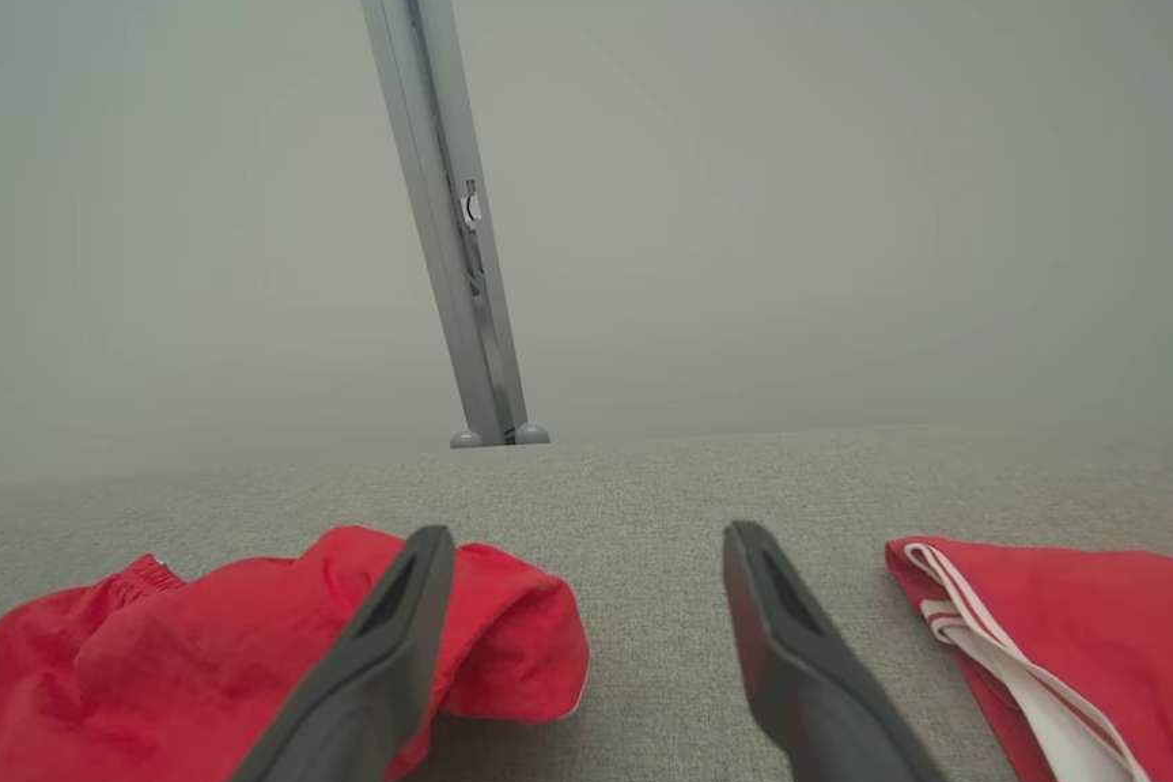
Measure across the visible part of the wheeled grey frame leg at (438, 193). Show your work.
Real span ≈ 7.4 cm
Opposite edges: (409, 199), (484, 184)
Span in the image = √((484 - 409)² + (199 - 184)²) = 76 px
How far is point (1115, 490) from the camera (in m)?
0.341
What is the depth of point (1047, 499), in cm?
34.0
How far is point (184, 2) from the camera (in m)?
0.575
